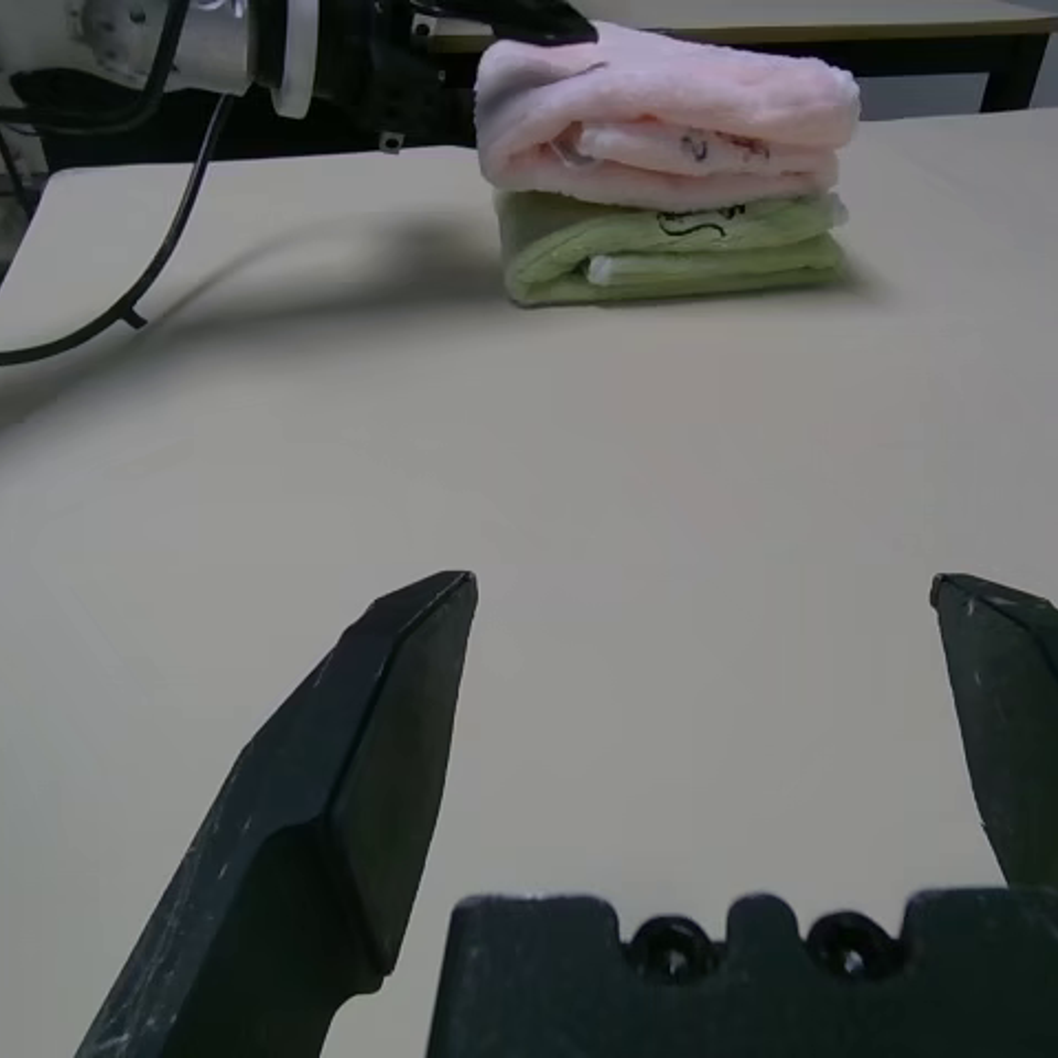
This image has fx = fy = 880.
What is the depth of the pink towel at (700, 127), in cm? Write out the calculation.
True span ≈ 17.3 cm
Endpoints: (477, 94), (835, 147)
Apparent span = √((835 - 477)² + (147 - 94)²) = 362 px
Depth = focal length · true span / apparent span = 880 · 17.3 / 362 = 42.1 cm
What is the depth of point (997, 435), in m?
0.357
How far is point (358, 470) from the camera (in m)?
0.315
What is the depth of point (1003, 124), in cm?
78.3
